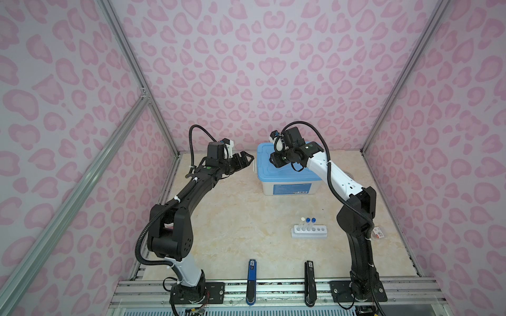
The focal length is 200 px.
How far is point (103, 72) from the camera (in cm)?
71.8
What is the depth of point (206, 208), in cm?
98.5
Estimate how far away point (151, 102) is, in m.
0.969
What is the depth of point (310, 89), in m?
0.966
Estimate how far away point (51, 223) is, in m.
0.515
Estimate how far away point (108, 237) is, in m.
0.741
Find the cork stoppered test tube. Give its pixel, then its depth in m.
(302, 219), 0.769 m
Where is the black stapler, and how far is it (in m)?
(310, 297), 0.689 m
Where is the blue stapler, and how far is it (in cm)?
(251, 281), 76.3 cm
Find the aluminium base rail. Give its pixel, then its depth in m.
(131, 293), 0.762 m
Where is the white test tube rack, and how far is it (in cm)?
(317, 231), 85.8 cm
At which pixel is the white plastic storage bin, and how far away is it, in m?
(305, 187), 0.956 m
